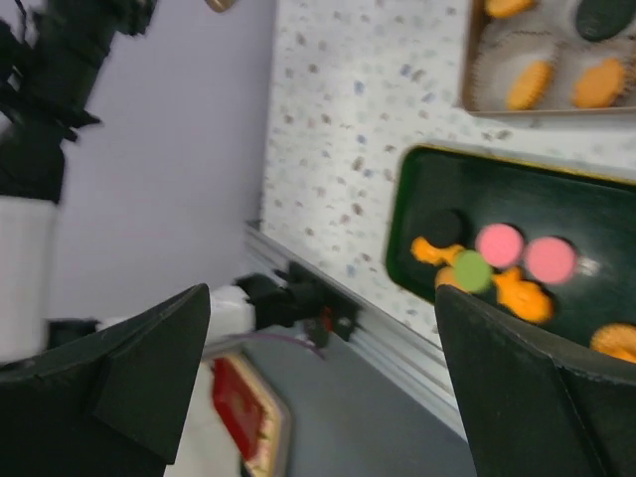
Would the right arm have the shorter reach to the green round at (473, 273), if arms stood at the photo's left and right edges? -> Yes
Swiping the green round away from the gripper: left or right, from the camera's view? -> Right
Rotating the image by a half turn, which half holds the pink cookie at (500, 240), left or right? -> Left
